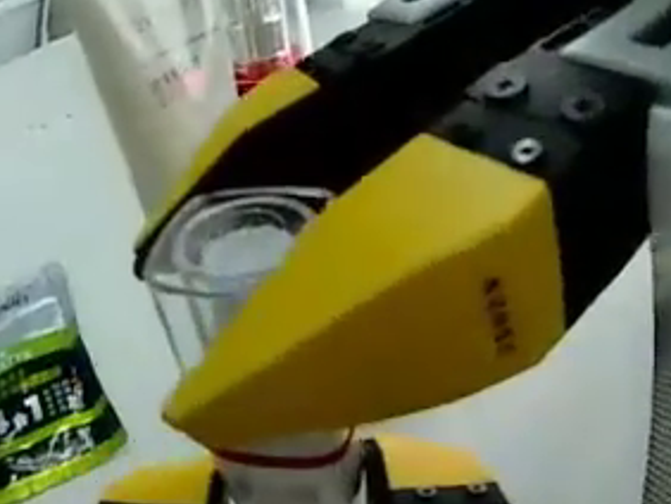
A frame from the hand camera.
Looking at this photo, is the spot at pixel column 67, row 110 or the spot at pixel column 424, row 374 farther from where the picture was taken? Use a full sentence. Of the pair the spot at pixel column 67, row 110 and the spot at pixel column 424, row 374, the one farther out is the spot at pixel column 67, row 110.
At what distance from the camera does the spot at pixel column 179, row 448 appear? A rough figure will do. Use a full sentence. The depth of the spot at pixel column 179, row 448 is 19 centimetres.
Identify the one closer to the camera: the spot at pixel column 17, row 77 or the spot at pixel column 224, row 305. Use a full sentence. Between the spot at pixel column 17, row 77 and the spot at pixel column 224, row 305, the one closer to the camera is the spot at pixel column 224, row 305.
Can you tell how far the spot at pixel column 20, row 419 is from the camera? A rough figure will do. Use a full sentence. Measured from the camera, the spot at pixel column 20, row 419 is 20 centimetres away.
